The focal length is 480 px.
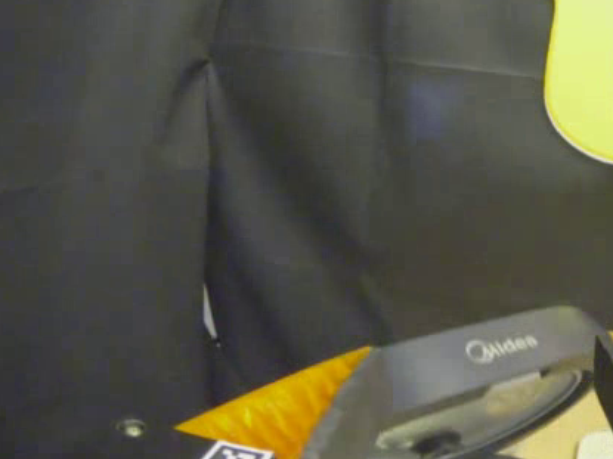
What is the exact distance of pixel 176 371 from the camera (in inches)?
33.55

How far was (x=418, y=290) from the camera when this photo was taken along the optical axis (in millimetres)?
757

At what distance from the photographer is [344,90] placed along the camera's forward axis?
2.283ft

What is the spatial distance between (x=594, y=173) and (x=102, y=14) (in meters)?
0.754

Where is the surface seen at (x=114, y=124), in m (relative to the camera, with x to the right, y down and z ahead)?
(-0.303, -0.153, 0.669)

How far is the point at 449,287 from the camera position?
726 millimetres

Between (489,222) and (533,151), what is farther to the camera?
(489,222)

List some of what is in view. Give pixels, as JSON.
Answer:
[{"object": "lid", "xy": [474, 399]}]

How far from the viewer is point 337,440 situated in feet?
0.364

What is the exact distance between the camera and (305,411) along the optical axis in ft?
0.397

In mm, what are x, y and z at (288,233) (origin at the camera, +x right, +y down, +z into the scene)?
(-32, 10, 850)

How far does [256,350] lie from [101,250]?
44.1cm

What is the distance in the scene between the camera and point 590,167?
545 millimetres

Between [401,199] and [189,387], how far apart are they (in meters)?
0.596

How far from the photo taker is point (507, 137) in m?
0.592

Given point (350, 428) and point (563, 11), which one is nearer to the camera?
point (350, 428)

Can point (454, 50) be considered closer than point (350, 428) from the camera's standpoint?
No

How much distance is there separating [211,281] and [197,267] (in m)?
0.151
